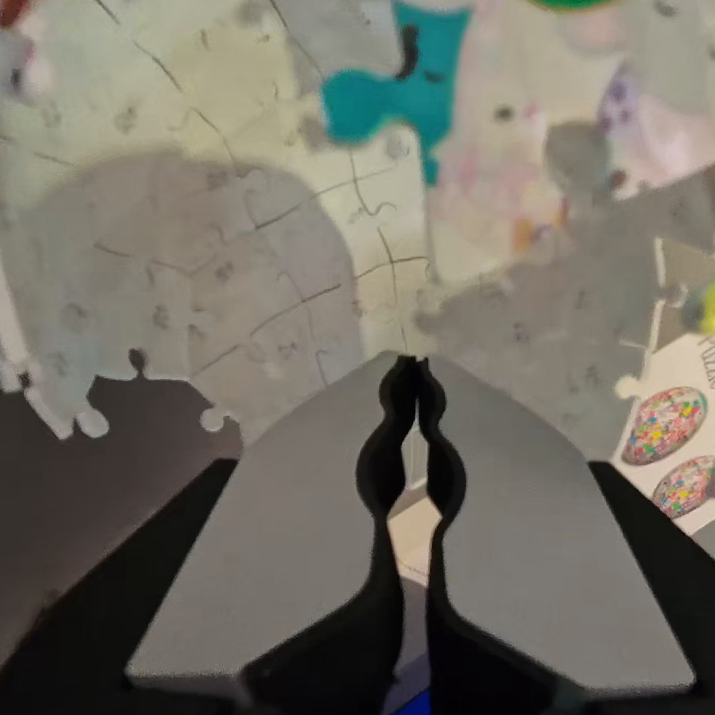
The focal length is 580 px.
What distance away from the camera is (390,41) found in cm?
6.3

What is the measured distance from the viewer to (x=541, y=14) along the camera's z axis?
0.06 m

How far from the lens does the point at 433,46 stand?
0.06 metres

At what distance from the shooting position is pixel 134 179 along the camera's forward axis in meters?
0.08

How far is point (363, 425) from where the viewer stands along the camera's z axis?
101mm
